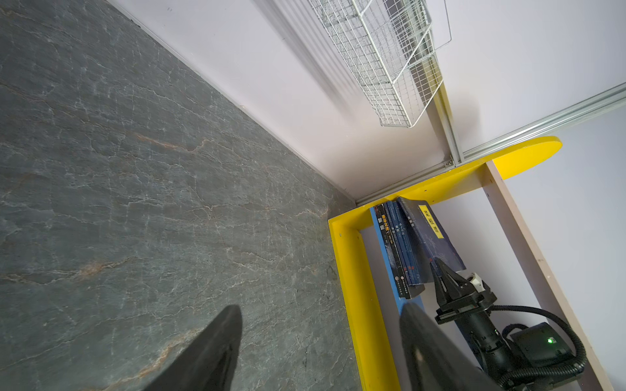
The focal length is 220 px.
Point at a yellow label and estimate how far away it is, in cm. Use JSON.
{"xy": [422, 207], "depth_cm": 58.4}
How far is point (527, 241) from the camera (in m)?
0.40
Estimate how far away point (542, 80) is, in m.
0.54
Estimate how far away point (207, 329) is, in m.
0.08
